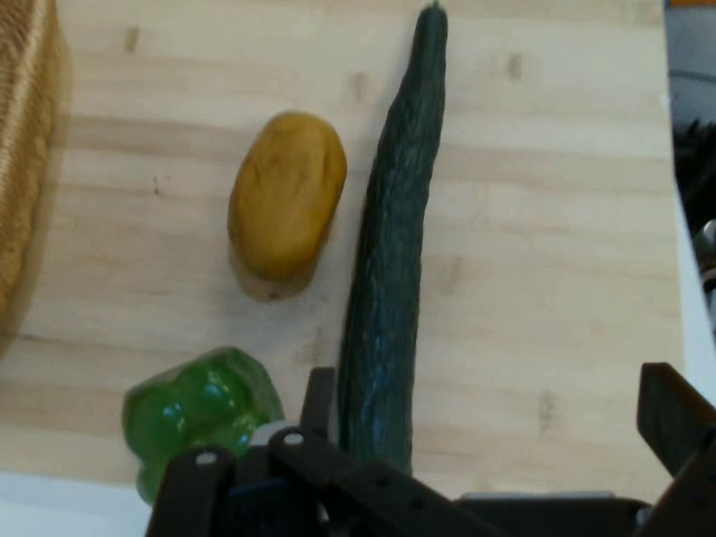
Q: Depth reading at pixel x=587, y=101? Measure in cm. Tell me briefly.
A: Looks like 41.1 centimetres.
Q: Depth reading at pixel x=10, y=167? Measure in cm. Tell me briefly.
A: Looks like 32.9 centimetres.
Q: Depth reading at pixel x=536, y=59? Measure in cm. Tell me briefly.
A: Looks like 42.3 centimetres.
Q: Depth reading at pixel x=254, y=246? Measure in cm. Tell me briefly.
A: Looks like 33.8 centimetres.
Q: Depth reading at pixel x=392, y=264? Measure in cm. Tell me briefly.
A: Looks like 34.4 centimetres.
Q: Depth reading at pixel x=378, y=161? Measure in cm. Tell me briefly.
A: Looks like 37.8 centimetres.
Q: What's the depth of pixel x=484, y=50 in this frame? Measure in cm. Tell me briefly.
A: 42.7 centimetres from the camera.
Q: Let me check the distance from pixel x=254, y=246 to pixel x=10, y=167. Measure in cm. Tell me briefly.
A: About 12.2 centimetres, straight-line.
